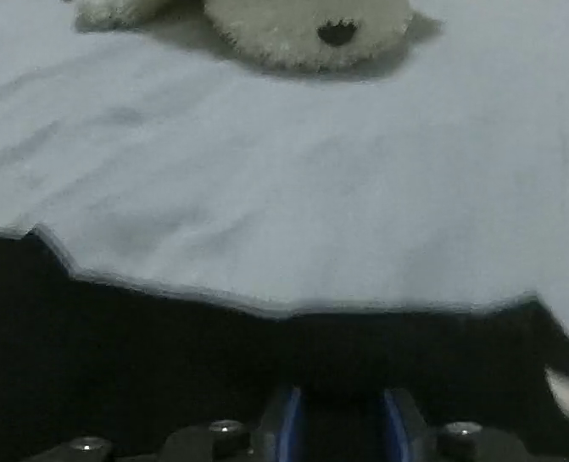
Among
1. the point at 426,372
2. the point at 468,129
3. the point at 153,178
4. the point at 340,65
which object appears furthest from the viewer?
the point at 340,65

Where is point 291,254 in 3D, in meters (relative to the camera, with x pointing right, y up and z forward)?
(0.002, -0.007, 0.201)

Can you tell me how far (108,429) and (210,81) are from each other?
7.81 inches

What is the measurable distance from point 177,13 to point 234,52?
0.066 m

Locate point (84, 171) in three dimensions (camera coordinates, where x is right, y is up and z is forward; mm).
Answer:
(-77, 23, 233)

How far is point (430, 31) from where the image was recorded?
377mm

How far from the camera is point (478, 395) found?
146mm

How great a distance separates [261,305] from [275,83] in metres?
0.151

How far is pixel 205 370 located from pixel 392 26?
23.5 cm

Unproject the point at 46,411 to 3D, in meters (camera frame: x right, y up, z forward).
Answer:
(-0.058, -0.043, 0.140)

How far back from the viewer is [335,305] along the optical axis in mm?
183

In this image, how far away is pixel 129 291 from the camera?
16.8 cm

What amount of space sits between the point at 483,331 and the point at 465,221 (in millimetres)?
68

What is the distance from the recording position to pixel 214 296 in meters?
0.168

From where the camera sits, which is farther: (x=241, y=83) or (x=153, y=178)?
(x=241, y=83)

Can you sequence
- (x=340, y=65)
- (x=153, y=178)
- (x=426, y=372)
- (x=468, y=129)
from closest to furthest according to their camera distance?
(x=426, y=372) → (x=153, y=178) → (x=468, y=129) → (x=340, y=65)

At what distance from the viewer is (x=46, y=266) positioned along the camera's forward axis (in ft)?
0.572

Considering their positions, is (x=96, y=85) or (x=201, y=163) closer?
(x=201, y=163)

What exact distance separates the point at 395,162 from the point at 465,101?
0.251 ft

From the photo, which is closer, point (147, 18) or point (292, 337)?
point (292, 337)

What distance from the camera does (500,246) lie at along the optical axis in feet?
0.685

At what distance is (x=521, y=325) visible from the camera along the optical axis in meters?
0.160

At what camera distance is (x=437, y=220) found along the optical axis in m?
0.219
